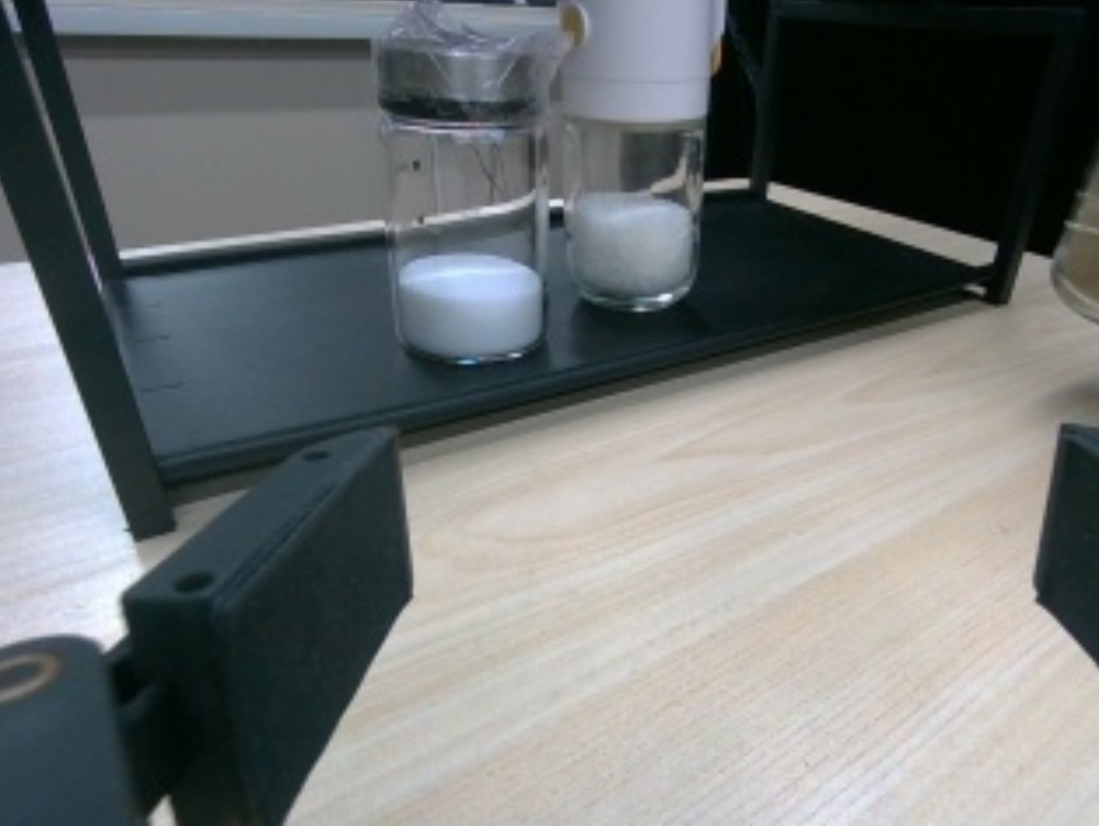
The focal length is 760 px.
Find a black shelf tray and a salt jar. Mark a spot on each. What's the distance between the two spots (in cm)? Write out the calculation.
Black shelf tray: pixel (271, 365), depth ≈ 27.1 cm
Salt jar: pixel (463, 82), depth ≈ 23.6 cm
Offset in the image plane ≈ 11.7 cm
Depth offset = 27.1 - 23.6 = 3.5 cm
Straight-line distance = sqrt(offset in the image plane^2 + depth offset^2) = sqrt(11.7^2 + 3.5^2) = 12.2 cm
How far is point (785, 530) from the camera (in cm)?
21.8
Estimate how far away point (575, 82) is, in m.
0.288
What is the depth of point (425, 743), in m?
0.150
